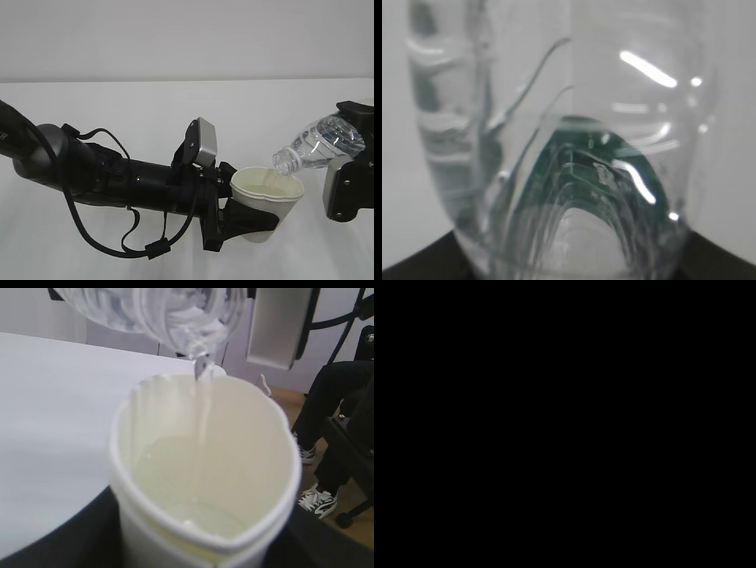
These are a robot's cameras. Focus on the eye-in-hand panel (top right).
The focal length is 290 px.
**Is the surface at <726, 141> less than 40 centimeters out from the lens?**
Yes

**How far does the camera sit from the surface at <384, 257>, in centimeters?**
About 26.7 centimeters

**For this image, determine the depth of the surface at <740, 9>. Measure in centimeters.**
About 31.1 centimeters

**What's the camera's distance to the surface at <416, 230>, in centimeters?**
About 29.7 centimeters

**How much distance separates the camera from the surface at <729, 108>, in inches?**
About 12.1 inches

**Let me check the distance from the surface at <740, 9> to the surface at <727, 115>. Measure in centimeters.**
About 11.6 centimeters

